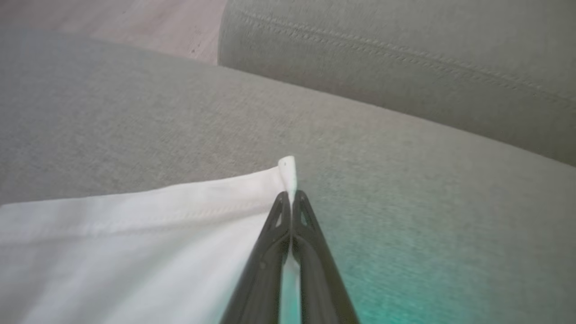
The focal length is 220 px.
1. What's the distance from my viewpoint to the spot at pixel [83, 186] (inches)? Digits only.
4.1
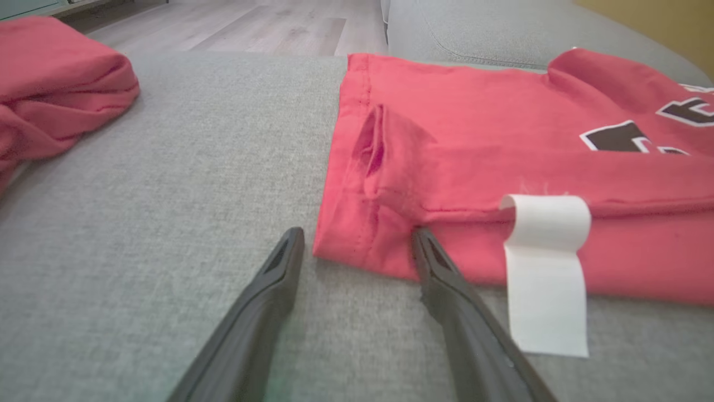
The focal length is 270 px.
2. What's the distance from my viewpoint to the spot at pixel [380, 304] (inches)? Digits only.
3.6
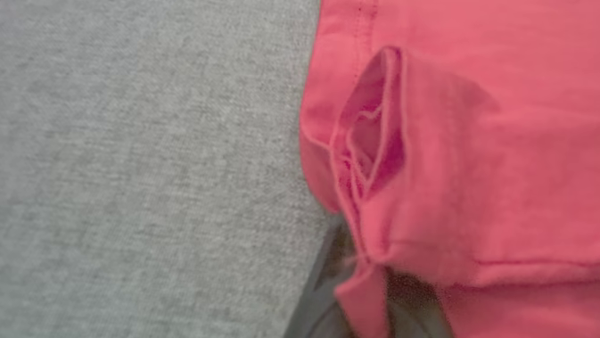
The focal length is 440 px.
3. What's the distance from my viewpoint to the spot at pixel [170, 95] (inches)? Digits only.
4.9
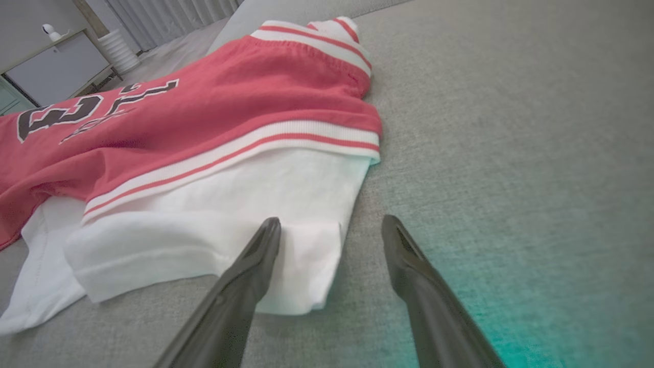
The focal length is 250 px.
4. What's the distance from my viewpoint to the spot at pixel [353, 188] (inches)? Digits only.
4.5
